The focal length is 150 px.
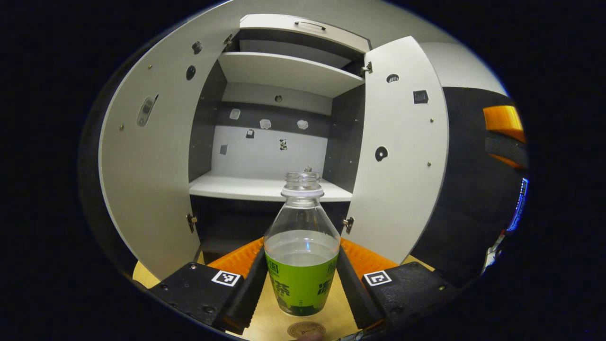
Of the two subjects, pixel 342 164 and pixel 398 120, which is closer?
pixel 398 120

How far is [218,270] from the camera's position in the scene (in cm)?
6.6

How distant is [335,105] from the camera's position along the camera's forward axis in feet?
1.982

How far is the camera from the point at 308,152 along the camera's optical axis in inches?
25.44

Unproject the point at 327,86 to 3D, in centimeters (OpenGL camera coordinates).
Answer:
(10.2, 38.8, -50.3)

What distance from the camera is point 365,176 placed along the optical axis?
0.373 metres

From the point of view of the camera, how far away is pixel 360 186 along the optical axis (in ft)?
1.275

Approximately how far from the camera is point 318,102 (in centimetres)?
61.1

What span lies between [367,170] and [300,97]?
0.456m

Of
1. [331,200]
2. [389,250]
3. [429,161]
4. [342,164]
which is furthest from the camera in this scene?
[342,164]

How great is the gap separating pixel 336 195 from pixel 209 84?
530mm

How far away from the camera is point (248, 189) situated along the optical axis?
1.269 feet

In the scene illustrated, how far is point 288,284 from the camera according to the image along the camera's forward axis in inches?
3.42

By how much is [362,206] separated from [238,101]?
24.07 inches

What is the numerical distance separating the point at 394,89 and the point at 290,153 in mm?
470

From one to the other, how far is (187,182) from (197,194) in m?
0.045

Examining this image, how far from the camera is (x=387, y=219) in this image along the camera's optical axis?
280mm

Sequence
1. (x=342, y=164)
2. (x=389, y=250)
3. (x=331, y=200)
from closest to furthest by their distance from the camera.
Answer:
(x=389, y=250)
(x=331, y=200)
(x=342, y=164)

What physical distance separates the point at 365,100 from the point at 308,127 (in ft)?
0.930

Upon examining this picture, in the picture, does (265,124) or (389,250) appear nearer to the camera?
(389,250)

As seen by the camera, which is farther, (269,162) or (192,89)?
(269,162)

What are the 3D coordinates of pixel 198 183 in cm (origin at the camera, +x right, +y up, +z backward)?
(-28.4, -3.3, -34.6)

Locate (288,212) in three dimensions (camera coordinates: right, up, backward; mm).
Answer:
(-10, -33, -107)
